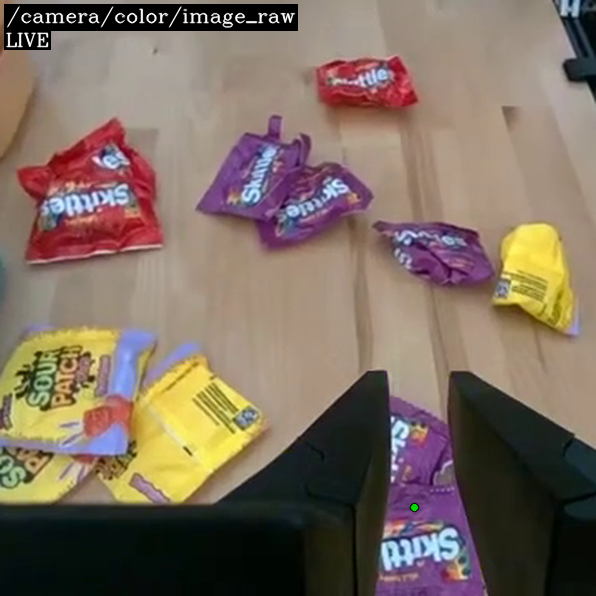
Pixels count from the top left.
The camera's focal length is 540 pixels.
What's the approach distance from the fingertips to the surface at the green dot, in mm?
About 129 mm, forward only.

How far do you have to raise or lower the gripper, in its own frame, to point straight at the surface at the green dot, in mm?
That's 139 mm down, gripper frame.

